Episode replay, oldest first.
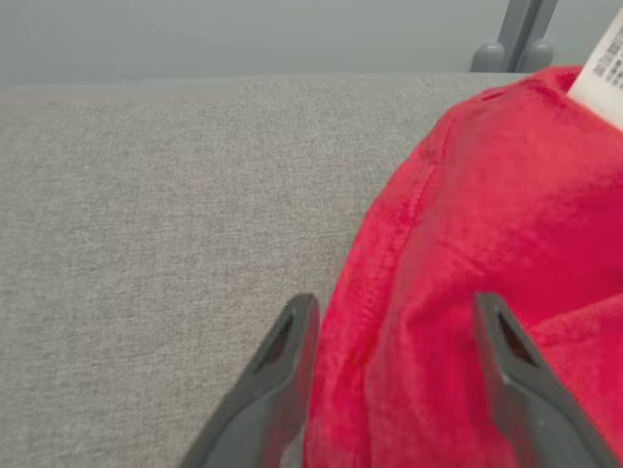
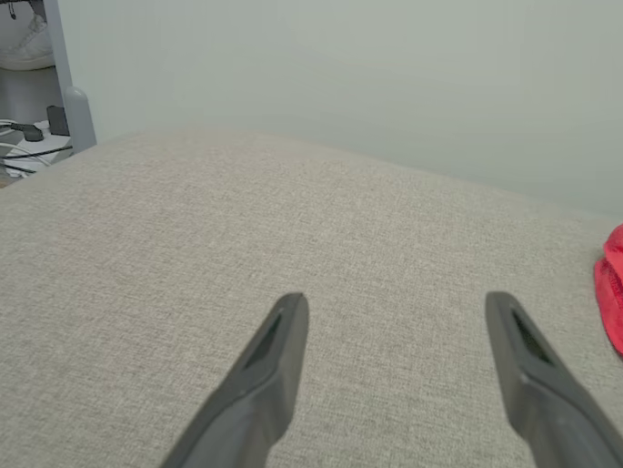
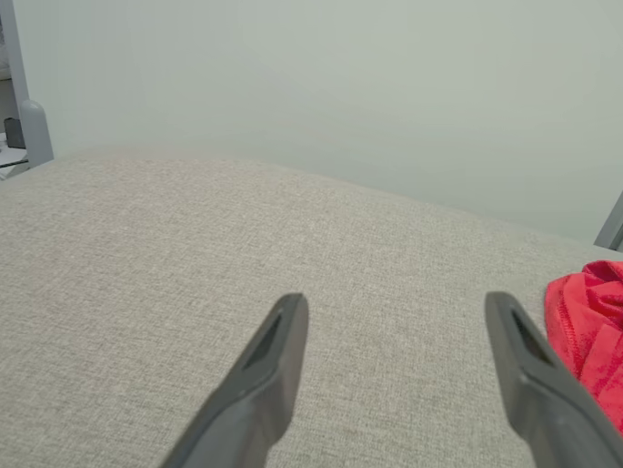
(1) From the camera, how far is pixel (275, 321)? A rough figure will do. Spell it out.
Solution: nine centimetres
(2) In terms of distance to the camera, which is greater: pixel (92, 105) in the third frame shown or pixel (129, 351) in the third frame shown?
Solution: pixel (92, 105) in the third frame shown
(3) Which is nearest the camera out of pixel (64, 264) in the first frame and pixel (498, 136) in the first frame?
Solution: pixel (498, 136) in the first frame
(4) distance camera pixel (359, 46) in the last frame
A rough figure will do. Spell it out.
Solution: sixty-four centimetres
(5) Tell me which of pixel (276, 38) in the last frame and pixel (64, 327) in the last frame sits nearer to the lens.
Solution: pixel (64, 327) in the last frame
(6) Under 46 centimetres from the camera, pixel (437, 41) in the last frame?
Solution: no
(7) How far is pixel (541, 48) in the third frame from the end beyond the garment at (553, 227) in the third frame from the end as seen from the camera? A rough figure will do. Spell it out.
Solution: forty-two centimetres
